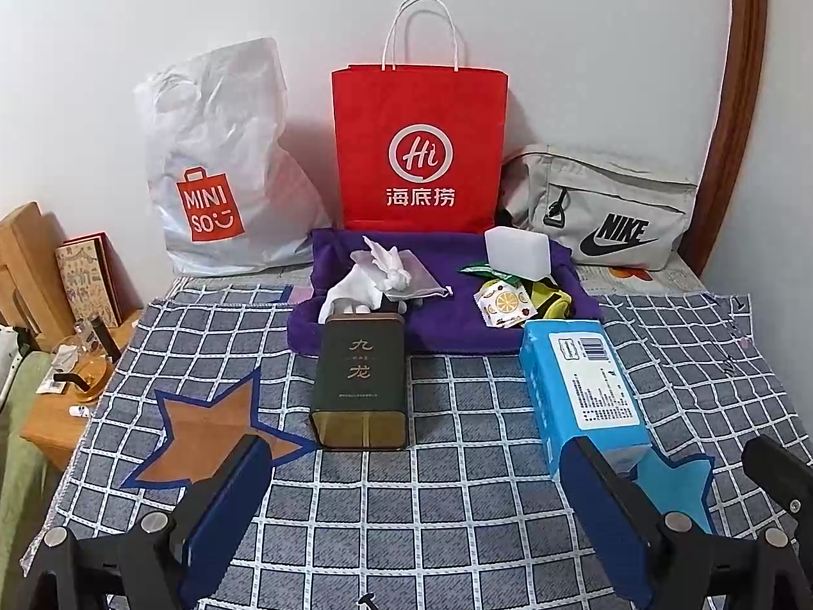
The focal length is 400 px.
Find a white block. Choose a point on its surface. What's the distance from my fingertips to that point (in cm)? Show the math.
Where the fingertips would meet: at (415, 435), depth ≈ 13.1 cm
White block: at (517, 254), depth ≈ 44.0 cm
Forward = object depth − fingertip depth = 44.0 − 13.1 = 30.9 cm
Right of the fingertips ≈ 11.8 cm
Down from the fingertips ≈ -12.6 cm
Straight-line distance = √(forward² + right² + down²) = √(30.9² + 11.8² + (-12.6)²) = 35.4 cm
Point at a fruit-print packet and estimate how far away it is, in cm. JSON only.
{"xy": [503, 305], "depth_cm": 46.3}
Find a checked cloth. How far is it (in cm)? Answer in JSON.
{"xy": [423, 529], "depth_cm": 28.9}
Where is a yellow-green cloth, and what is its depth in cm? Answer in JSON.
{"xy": [551, 298], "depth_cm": 46.3}
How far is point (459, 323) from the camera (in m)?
0.465
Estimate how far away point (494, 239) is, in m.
0.463
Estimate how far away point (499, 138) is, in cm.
47.8
